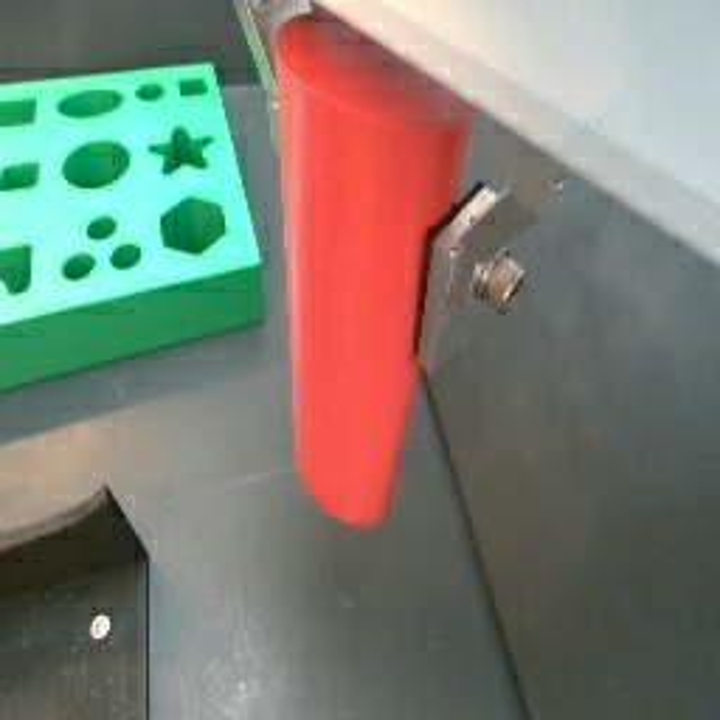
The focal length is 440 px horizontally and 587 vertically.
What distance separates the spot at pixel (524,698) from the camera?

10.1 inches

What distance separates the spot at pixel (698,412) from the camera?

8.8 inches

What distance separates the spot at pixel (594,504) from the camera?

9.7 inches

What distance separates the spot at pixel (170,698) from the camera?

9.4 inches

What distance separates the spot at pixel (234,667) from the camera?

9.8 inches

